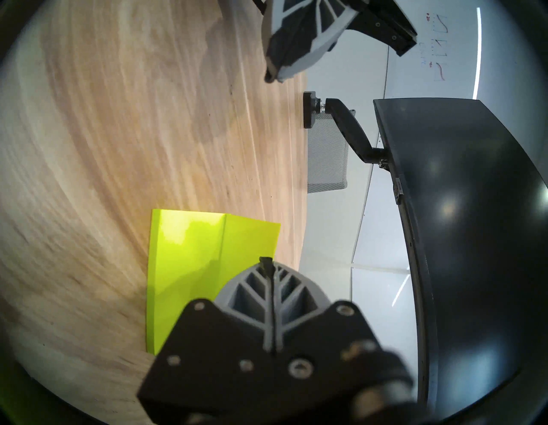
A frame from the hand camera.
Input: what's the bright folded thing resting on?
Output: it's resting on a wooden tabletop.
Input: Find the distance between point (378, 63) and the camera. Measure in mm.
Output: 1431
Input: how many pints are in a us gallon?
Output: there are 8 pints in a us gallon.
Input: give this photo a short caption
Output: gripper reaching toward a yellow-green sheet
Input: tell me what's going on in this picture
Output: a robot gripper is over a wooden table with a bright yellow-green folded sheet on it, with a second gripper and a black monitor also in view.
